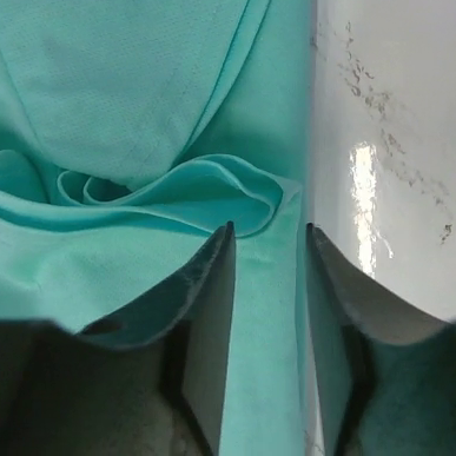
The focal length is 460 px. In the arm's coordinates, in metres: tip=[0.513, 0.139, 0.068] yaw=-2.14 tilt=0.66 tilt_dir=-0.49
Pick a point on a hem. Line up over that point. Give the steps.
Hem: pixel (277, 362)
Going straight down, the gripper lands at: (270, 229)
Error right in the image ≈ 0.001 m
Error up in the image ≈ -0.070 m
Image right, in the arm's axes = (cos(yaw), sin(yaw)) = (cos(-2.14), sin(-2.14)) = (-0.539, -0.842)
Image up, in the arm's axes = (-sin(yaw), cos(yaw)) = (0.842, -0.539)
Move = error right × image right + error up × image up = 0.001 × (-0.539, -0.842) + (-0.070) × (0.842, -0.539) = (-0.059, 0.037) m
New position = tip + move = (0.513, 0.139) + (-0.059, 0.037) = (0.454, 0.176) m
Length of the move = √((-0.059)² + 0.037²) = 0.070 m
Lined up to begin with (within 0.02 m)? 0.070 ≥ 0.02, so no
